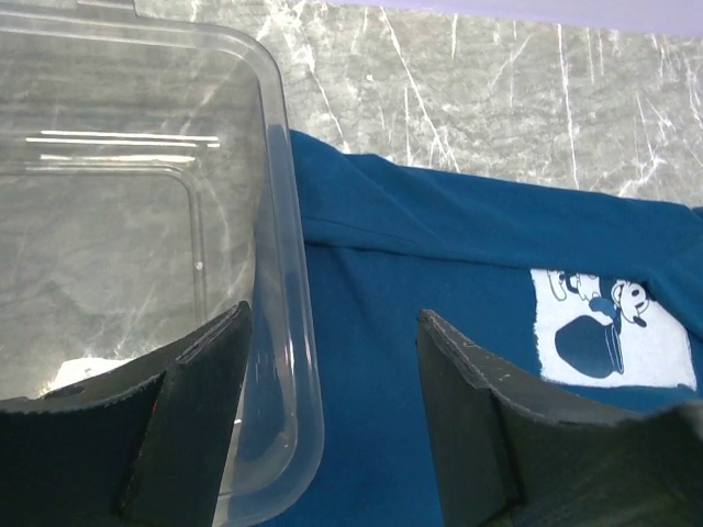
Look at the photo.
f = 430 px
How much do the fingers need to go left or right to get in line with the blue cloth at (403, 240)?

Just about 0.050 metres right.

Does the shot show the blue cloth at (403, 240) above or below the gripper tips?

In the shot, the blue cloth at (403, 240) is above the gripper tips.

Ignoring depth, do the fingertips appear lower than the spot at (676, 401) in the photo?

No.

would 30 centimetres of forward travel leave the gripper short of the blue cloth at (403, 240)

No

